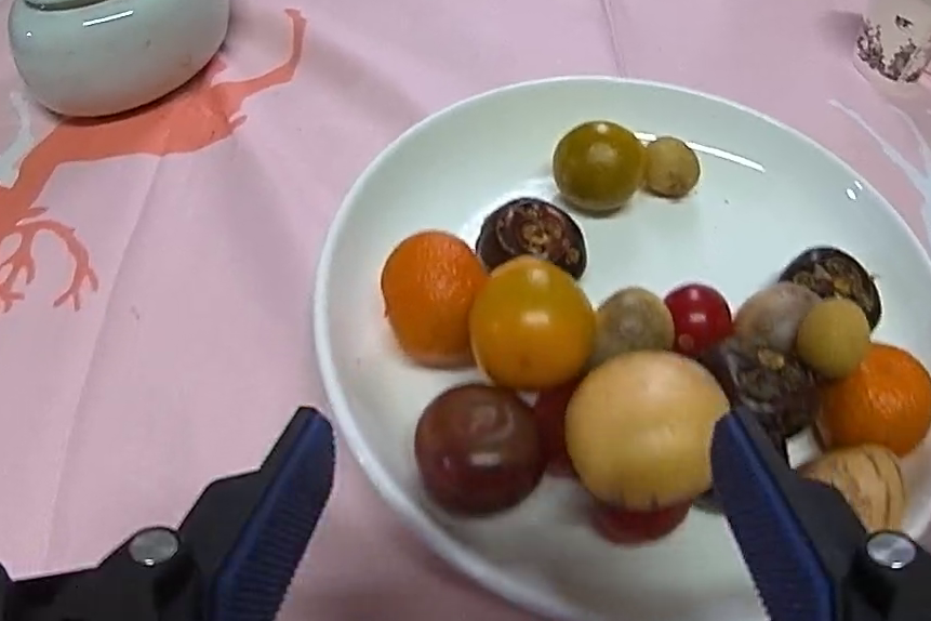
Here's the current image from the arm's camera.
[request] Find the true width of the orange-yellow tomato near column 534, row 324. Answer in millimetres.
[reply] 37
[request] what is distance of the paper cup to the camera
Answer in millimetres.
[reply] 353
